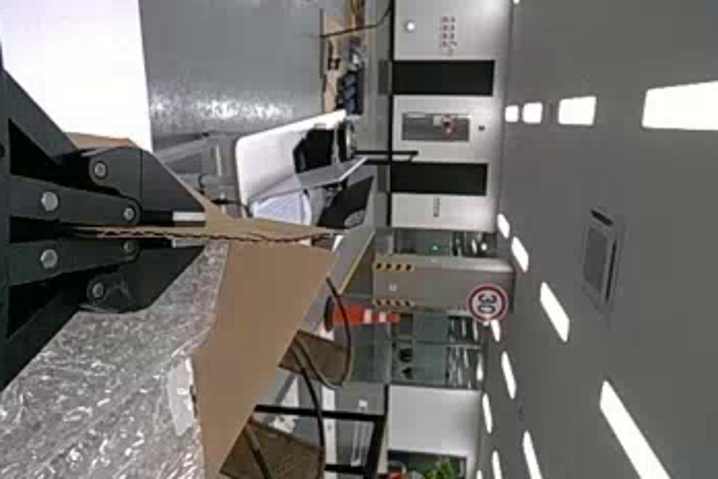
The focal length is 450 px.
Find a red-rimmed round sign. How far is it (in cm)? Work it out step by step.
Pixel: (487, 298)
Opposite edges: (469, 303), (508, 303)
Size in pixels = 508 − 469 = 39 px
True size ≈ 45.5 cm
Distance = focal length × true size / size in pixels = 450 × 45.5 / 39 = 525.0 cm
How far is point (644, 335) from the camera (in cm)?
323.3
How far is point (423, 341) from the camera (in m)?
12.128
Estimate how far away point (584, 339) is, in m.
4.442
